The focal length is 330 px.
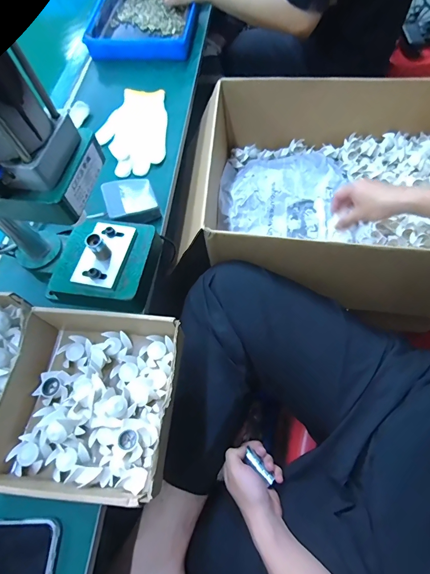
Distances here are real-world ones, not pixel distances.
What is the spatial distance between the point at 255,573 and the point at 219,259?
1.567 feet

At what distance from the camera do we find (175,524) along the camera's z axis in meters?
0.466

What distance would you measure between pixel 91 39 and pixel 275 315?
0.770 m

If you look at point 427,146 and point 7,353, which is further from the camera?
point 427,146

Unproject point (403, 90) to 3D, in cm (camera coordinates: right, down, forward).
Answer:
(42.0, -43.6, 68.9)

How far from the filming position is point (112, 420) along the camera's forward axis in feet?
1.288

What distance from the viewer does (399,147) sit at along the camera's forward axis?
0.716 meters

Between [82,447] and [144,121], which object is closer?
[82,447]

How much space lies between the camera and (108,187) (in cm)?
55.6

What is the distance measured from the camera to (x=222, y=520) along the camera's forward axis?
1.601 feet

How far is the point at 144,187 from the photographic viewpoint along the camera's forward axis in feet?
1.894

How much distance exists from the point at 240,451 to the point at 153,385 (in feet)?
0.646

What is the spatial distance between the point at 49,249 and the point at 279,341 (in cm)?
37.0

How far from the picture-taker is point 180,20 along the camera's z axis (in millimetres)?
825

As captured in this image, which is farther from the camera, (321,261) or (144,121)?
(144,121)

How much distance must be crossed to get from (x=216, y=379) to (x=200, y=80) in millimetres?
930

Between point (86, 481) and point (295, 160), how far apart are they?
0.740 m

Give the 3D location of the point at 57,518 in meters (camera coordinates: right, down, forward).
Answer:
(-0.178, 0.264, 0.388)

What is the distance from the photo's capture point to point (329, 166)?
29.89 inches

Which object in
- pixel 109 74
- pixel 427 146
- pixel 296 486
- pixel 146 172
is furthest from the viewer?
pixel 109 74

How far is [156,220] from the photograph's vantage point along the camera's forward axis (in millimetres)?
565

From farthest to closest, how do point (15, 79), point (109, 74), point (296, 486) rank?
point (109, 74) > point (296, 486) > point (15, 79)

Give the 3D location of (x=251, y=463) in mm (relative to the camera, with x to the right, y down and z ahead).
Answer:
(59, 282, 515)
